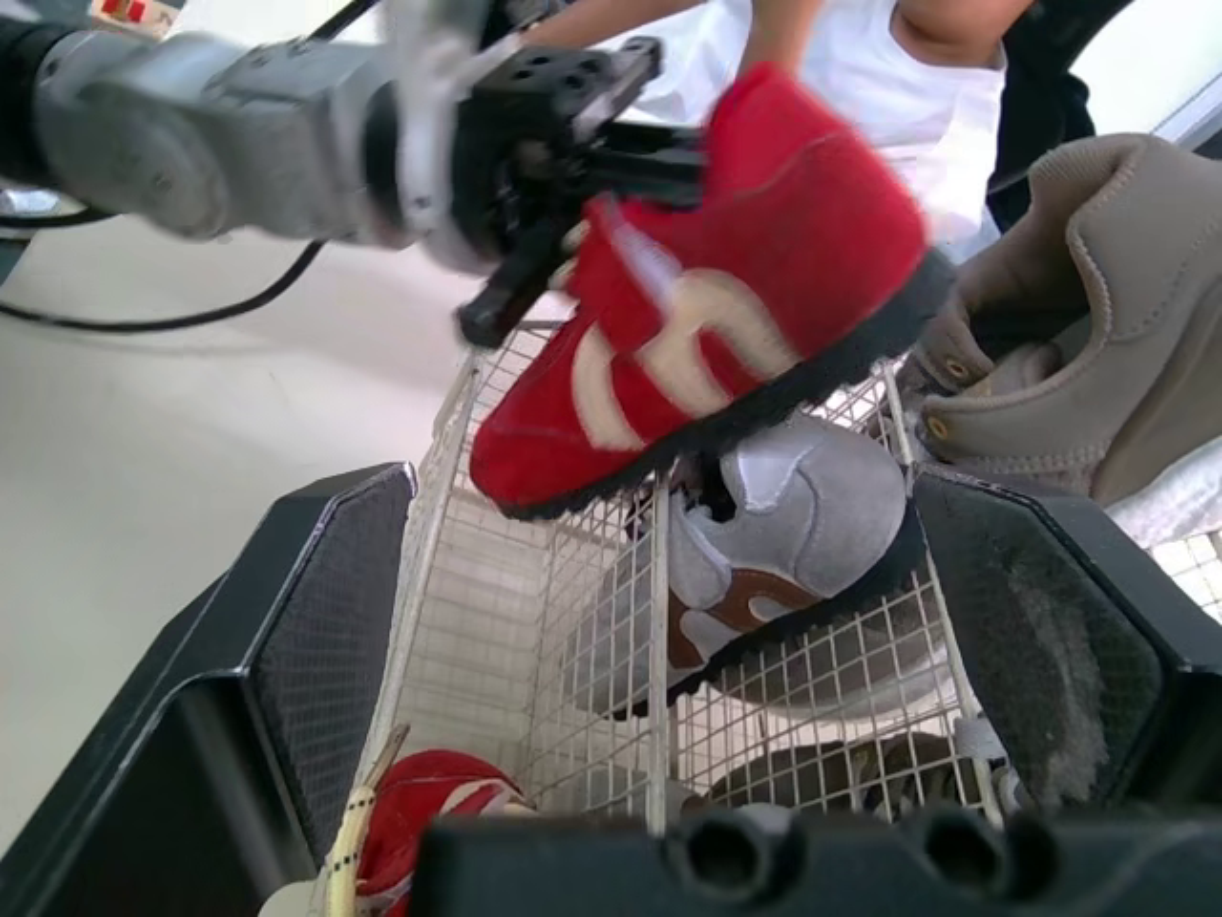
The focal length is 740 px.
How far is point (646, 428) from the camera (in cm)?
18.7
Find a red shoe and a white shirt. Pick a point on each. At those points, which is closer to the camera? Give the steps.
Red shoe: pixel (728, 314), depth ≈ 16.0 cm
White shirt: pixel (930, 119), depth ≈ 87.0 cm
Comparison: 16.0 < 87.0
Answer: red shoe
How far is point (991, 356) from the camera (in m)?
0.239
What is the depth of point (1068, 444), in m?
0.195
